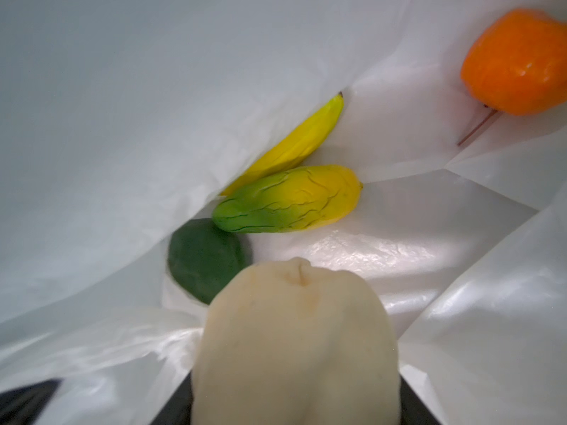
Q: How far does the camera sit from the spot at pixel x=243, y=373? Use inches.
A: It's roughly 2.4 inches from the lens.
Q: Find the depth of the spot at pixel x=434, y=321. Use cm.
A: The spot at pixel x=434, y=321 sits about 17.8 centimetres away.
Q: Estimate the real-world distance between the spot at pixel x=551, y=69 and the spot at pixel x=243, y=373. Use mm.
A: Somewhere around 194 millimetres.
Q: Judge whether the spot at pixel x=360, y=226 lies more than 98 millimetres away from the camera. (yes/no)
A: yes
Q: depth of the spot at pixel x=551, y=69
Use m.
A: Estimated at 0.122 metres.
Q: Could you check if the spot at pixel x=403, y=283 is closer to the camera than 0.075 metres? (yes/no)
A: no
